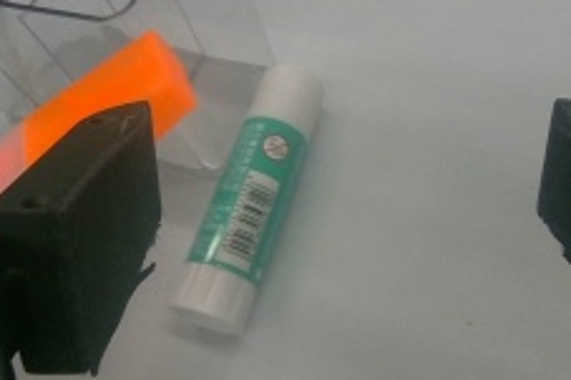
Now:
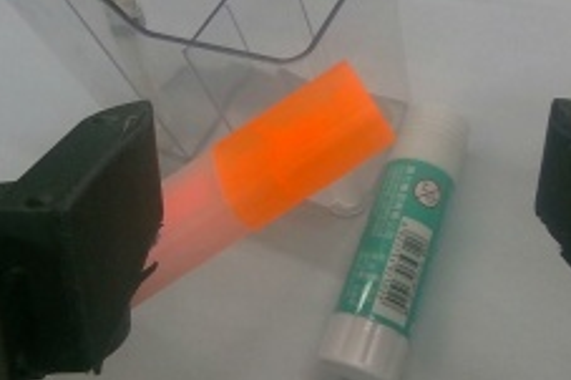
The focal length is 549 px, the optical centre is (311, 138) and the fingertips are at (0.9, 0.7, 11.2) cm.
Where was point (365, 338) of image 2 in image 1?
[208, 283]
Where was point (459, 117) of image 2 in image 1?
[312, 77]
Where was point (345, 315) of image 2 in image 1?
[193, 264]
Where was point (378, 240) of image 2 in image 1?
[227, 193]
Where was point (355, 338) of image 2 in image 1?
[200, 284]
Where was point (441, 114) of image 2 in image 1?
[294, 75]
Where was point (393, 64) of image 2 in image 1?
[244, 28]
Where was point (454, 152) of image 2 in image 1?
[305, 109]
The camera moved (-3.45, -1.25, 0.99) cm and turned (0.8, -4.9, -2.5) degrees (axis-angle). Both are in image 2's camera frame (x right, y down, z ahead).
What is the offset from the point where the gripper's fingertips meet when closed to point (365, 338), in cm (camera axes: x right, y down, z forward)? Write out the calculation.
In image 1: (208, 283)
Lens distortion: small
With the camera's turn undone = (208, 283) rotated by (-0.8, 4.9, 2.5) degrees = (249, 286)
Parallax in x = 249 − 365 = -116 px
Pixels from centre = 249 − 311 = -62 px
Depth = (focal length × move right − pixels from centre × move ahead) ÷ parallax = (549 × (-3.45) − (-62) × 0.99) ÷ (-116) = (-1894.05 − (-61.38)) ÷ (-116) = -1832.67 ÷ (-116) = 15.8 cm
Right of the camera = (x − centre x) × depth ÷ focal length = (365 − 311) × 15.8 ÷ 549 = 1.6 cm
Down from the camera = (y − centre y) × depth ÷ focal length = (338 − 138) × 15.8 ÷ 549 = 5.8 cm
From the fingertips = (right, down, depth) − fingertips = (1.6, 5.8, 15.8) − (0.9, 0.7, 11.2) = (0.7, 5.1, 4.6) cm
If I closed now, would that point be between the fingertips? no
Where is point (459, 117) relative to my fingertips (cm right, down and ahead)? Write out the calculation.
In image 1: (312, 77)
Lens distortion: small
With the camera's turn undone = (312, 77) rotated by (-0.8, 4.9, 2.5) degrees = (362, 86)
Parallax in x = 362 − 459 = -97 px
Pixels from centre = 362 − 311 = 51 px
Depth = (focal length × move right − pixels from centre × move ahead) ÷ parallax = (549 × (-3.45) − 51 × 0.99) ÷ (-97) = (-1894.05 − 50.49) ÷ (-97) = -1944.54 ÷ (-97) = 20.0 cm
Right of the camera = (x − centre x) × depth ÷ focal length = (459 − 311) × 20.0 ÷ 549 = 5.4 cm
Down from the camera = (y − centre y) × depth ÷ focal length = (117 − 138) × 20.0 ÷ 549 = -0.8 cm
From the fingertips = (right, down, depth) − fingertips = (5.4, -0.8, 20.0) − (0.9, 0.7, 11.2) = (4.5, -1.5, 8.8) cm
If I closed now, would that point be between the fingertips? no
